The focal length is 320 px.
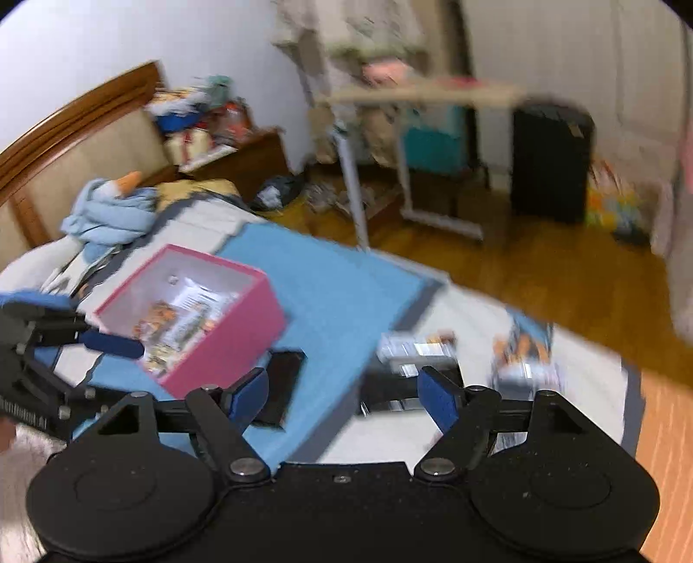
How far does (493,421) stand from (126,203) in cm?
116.6

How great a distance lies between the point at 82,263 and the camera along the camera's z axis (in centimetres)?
80.5

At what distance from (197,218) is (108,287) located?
13.55 inches

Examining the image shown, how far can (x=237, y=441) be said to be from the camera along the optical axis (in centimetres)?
6.6

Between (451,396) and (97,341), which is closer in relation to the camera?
(451,396)

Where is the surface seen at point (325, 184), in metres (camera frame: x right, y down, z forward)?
(-0.081, -0.659, 1.770)

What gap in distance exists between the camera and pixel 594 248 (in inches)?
40.92

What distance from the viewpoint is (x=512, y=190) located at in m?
1.236

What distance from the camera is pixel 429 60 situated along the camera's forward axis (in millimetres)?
1259

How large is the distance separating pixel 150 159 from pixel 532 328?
1434 mm

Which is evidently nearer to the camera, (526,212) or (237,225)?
(237,225)

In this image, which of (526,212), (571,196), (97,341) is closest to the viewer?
(97,341)

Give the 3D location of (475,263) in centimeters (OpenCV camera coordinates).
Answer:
(51.1, -13.4, 113.1)

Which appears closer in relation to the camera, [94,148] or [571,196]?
[94,148]

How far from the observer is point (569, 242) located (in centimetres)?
109.9

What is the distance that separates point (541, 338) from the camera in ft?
1.246

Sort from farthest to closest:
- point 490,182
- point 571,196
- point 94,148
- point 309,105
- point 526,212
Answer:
point 309,105, point 490,182, point 526,212, point 571,196, point 94,148

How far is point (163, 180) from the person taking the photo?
3.797ft

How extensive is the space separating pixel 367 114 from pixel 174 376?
1424mm

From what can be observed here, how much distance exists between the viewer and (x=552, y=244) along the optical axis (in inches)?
43.77

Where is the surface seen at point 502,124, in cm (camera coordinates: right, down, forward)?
(76.5, -82.4, 121.3)

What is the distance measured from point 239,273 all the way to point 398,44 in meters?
1.366

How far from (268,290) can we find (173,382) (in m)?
0.175
